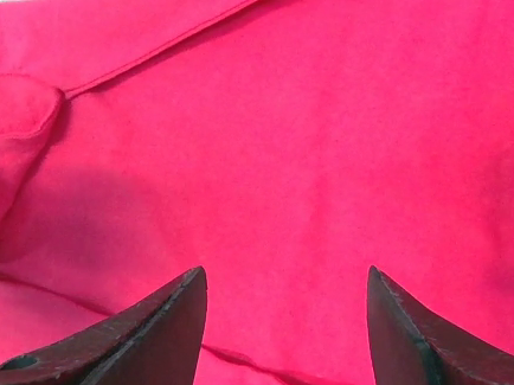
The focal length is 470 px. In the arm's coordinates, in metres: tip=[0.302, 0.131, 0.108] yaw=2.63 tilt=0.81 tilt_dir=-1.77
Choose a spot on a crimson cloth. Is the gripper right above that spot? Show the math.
Crimson cloth: at (442, 115)
Spot straight below the gripper: (351, 238)
Offset right in the image ≈ 0.043 m
Offset up in the image ≈ 0.060 m
Image right, in the arm's axes = (cos(yaw), sin(yaw)) = (cos(2.63), sin(2.63)) = (-0.872, 0.490)
Image up, in the arm's axes = (-sin(yaw), cos(yaw)) = (-0.490, -0.872)
Move = offset right * image right + offset up * image up = 0.043 * (-0.872, 0.490) + 0.060 * (-0.490, -0.872) = (-0.067, -0.031) m
Target = tip + move = (0.302, 0.131) + (-0.067, -0.031) = (0.235, 0.100) m
Length of the move = sqrt((-0.067)^2 + (-0.031)^2) = 0.074 m
Lined up (within 0.02 m)? 0.074 >= 0.02, so no
